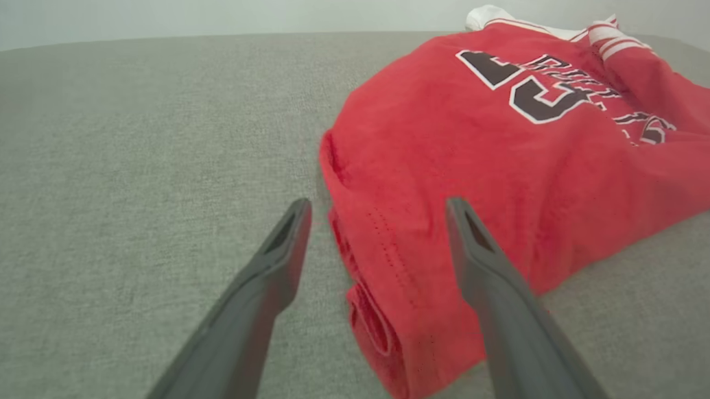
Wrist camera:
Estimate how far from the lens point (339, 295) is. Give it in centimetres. Point (339, 295) sits about 14.9 centimetres away.
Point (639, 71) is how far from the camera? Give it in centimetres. Depth: 25.4 centimetres.
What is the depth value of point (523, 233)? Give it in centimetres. 14.8 centimetres or so.
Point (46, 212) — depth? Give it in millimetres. About 174 millimetres.
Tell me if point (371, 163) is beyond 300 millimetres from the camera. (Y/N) N
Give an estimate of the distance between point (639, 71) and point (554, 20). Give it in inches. Around 17.8 inches, point to point.
